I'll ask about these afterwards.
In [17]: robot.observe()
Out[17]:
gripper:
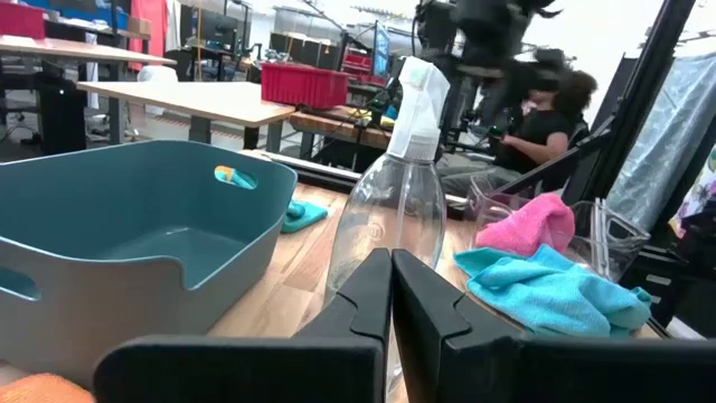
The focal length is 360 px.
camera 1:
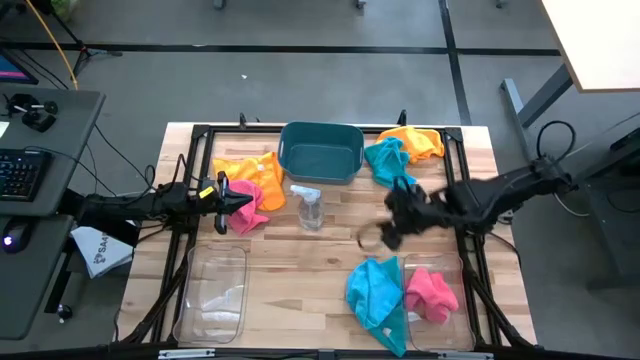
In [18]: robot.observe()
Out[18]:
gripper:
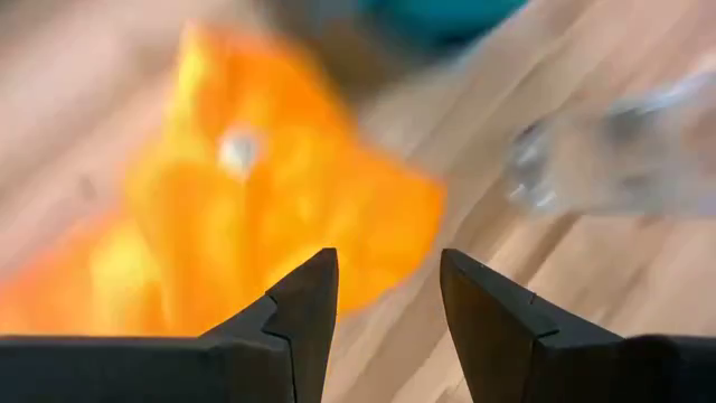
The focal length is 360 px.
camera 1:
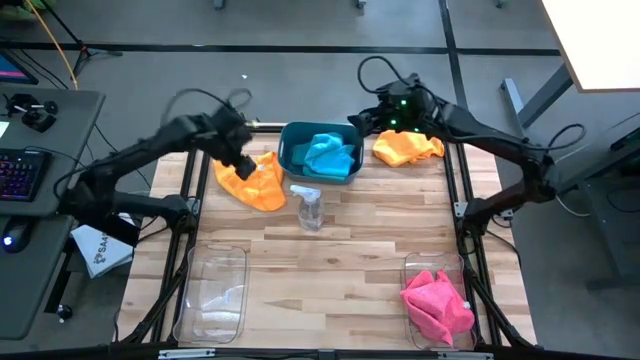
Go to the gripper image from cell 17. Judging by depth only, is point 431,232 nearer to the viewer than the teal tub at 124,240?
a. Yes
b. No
a
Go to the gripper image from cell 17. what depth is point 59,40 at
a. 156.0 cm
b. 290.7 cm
b
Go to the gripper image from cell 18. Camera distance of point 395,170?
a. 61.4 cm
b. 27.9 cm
b
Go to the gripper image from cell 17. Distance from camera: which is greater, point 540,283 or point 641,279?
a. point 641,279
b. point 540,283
a
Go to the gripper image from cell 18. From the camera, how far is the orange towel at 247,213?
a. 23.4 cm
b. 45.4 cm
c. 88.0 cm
a
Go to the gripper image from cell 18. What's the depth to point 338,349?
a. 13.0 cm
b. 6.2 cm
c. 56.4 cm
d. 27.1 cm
d
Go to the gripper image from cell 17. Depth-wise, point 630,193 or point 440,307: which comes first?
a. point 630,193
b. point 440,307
b
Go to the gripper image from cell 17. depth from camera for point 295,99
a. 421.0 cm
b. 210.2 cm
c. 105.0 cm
b
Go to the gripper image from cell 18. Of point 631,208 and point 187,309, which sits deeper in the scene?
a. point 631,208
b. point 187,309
a
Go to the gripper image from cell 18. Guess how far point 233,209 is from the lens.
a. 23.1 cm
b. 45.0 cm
a
